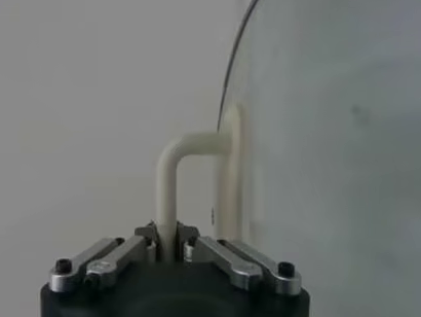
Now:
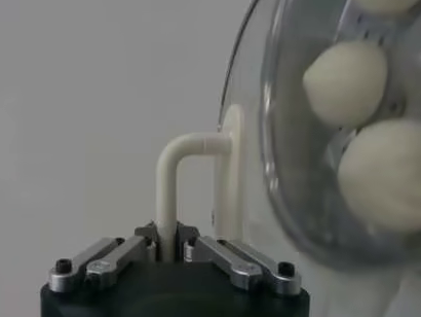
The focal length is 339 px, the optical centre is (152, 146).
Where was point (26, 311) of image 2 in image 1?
out of view
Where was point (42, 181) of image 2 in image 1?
out of view
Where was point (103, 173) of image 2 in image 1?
out of view
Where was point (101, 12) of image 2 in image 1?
out of view
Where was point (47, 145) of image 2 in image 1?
out of view
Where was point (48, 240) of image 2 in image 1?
out of view
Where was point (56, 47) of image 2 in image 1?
out of view
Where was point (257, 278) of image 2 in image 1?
on the gripper
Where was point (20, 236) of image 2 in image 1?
out of view
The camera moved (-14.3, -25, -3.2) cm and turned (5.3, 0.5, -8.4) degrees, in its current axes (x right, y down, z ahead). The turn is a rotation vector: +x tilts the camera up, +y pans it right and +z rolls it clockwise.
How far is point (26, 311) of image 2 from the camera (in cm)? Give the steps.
Match in image 1: out of view, so can't triangulate
Depth by eye ≈ 53.3 cm
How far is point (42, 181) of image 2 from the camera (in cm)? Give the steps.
Match in image 1: out of view, so can't triangulate
Depth by eye ≈ 53.5 cm
